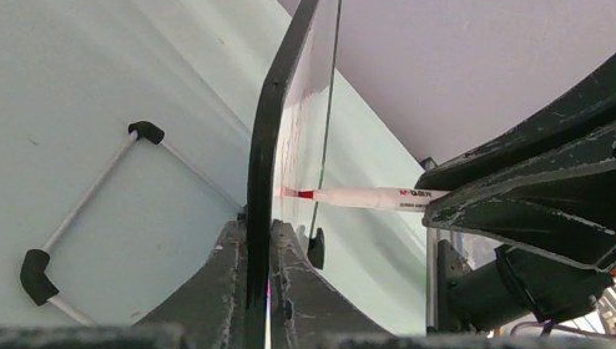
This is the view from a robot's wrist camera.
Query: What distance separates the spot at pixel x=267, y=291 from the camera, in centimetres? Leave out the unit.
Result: 11.5
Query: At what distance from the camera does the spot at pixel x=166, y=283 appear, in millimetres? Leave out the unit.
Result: 303
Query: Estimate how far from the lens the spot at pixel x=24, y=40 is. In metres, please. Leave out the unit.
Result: 0.323
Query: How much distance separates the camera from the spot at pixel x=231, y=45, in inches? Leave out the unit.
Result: 21.5
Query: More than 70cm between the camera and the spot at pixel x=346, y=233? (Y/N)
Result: N
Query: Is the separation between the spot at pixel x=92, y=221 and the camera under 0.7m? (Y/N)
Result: Y
